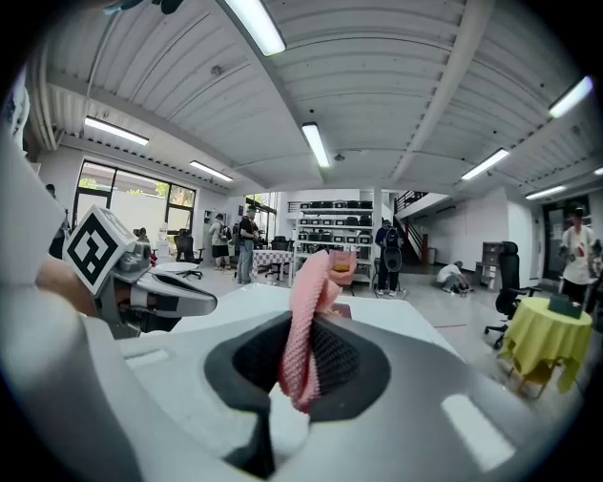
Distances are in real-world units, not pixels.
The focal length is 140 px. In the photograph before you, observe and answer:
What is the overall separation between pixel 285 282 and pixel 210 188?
405.7cm

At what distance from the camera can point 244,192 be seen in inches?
192.28

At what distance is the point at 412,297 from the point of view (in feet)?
8.211

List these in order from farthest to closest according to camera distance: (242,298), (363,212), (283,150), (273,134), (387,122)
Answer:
(363,212) > (283,150) > (273,134) > (387,122) > (242,298)

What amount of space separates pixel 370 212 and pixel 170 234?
18.915ft

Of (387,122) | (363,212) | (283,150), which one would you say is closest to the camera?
(387,122)

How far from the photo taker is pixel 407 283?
330.1 centimetres

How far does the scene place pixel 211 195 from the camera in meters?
4.497

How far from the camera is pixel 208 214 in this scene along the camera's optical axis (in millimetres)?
4298

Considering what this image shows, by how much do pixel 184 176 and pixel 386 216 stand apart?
6.889 metres

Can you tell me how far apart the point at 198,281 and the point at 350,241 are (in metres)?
3.858

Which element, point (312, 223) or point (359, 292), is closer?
point (359, 292)

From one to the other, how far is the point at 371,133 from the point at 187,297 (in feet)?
9.914

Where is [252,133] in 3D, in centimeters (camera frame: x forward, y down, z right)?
(217.3, -195.8, -89.3)

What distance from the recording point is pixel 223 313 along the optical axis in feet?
1.448

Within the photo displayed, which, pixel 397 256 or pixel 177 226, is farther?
pixel 177 226

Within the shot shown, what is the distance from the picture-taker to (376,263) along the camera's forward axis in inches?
129.64

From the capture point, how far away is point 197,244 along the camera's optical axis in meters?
4.030

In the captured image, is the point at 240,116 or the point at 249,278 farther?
the point at 249,278

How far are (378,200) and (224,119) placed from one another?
3949mm

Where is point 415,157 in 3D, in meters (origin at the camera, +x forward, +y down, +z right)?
(2.316, -1.779, 2.424)

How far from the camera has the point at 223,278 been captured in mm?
3381

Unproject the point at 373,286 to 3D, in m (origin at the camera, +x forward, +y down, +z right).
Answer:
(3.285, 1.145, 1.793)
